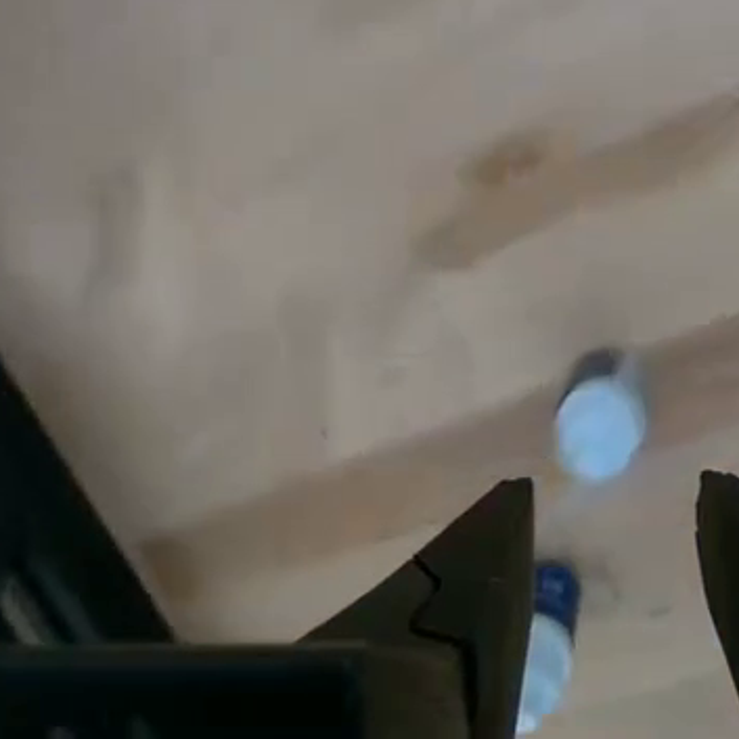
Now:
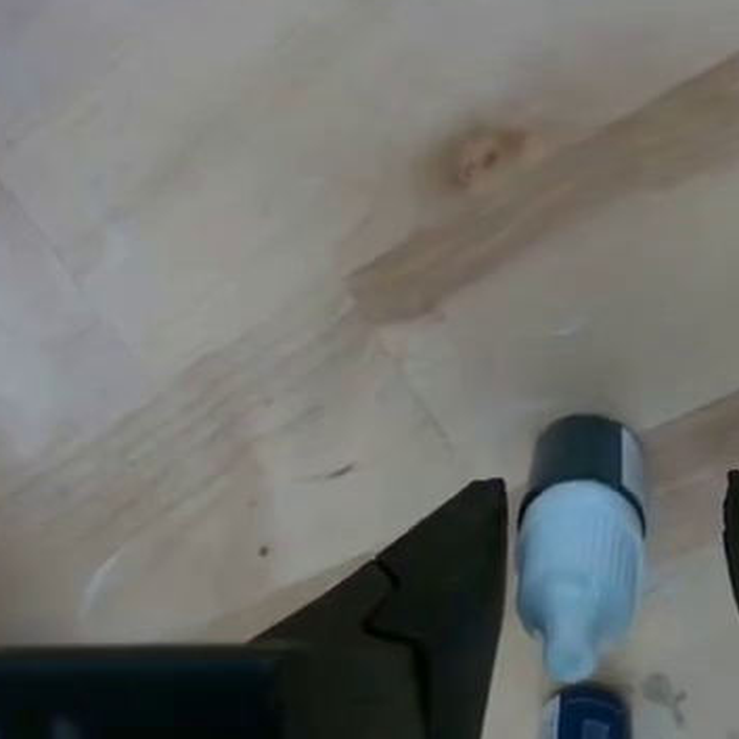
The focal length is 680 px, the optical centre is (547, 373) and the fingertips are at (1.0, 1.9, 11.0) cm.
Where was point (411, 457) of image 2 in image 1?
[448, 367]
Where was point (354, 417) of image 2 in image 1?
[410, 336]
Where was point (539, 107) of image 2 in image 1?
[553, 135]
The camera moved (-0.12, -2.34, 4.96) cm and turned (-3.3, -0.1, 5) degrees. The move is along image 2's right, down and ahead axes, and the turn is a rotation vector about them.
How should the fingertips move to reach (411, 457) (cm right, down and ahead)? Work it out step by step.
Match in image 1: (448, 367)
Lens distortion: small
With the camera's turn undone = (448, 367) rotated by (3.3, 0.1, -5) degrees = (447, 336)
Disparity in y = 336 - 457 = -121 px
Pixels from centre = 336 - 373 = -37 px
Depth = (focal length * move down - pixels from centre * move ahead) / disparity = (680 * (-2.34) - (-37) * 4.96) / (-121) = (-1591.2 - (-183.52)) / (-121) = -1407.68 / (-121) = 11.6 cm
Right of the camera = (x - centre x) * depth / focal length = (411 - 547) * 11.6 / 680 = -2.3 cm
Down from the camera = (y - centre y) * depth / focal length = (457 - 373) * 11.6 / 680 = 1.4 cm
From the fingertips = (right, down, depth) - fingertips = (-2.3, 1.4, 11.6) - (1.0, 1.9, 11.0) = (-3.3, -0.5, 0.6) cm
Between the fingers? maybe
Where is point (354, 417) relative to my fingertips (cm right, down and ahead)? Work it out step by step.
Match in image 1: (410, 336)
Lens distortion: small
With the camera's turn undone = (410, 336) rotated by (3.3, 0.1, -5) degrees = (406, 309)
Disparity in y = 309 - 417 = -108 px
Pixels from centre = 309 - 373 = -64 px
Depth = (focal length * move down - pixels from centre * move ahead) / disparity = (680 * (-2.34) - (-64) * 4.96) / (-108) = (-1591.2 - (-317.44)) / (-108) = -1273.76 / (-108) = 11.8 cm
Right of the camera = (x - centre x) * depth / focal length = (354 - 547) * 11.8 / 680 = -3.3 cm
Down from the camera = (y - centre y) * depth / focal length = (417 - 373) * 11.8 / 680 = 0.8 cm
From the fingertips = (right, down, depth) - fingertips = (-3.3, 0.8, 11.8) - (1.0, 1.9, 11.0) = (-4.3, -1.1, 0.8) cm
Between the fingers? maybe
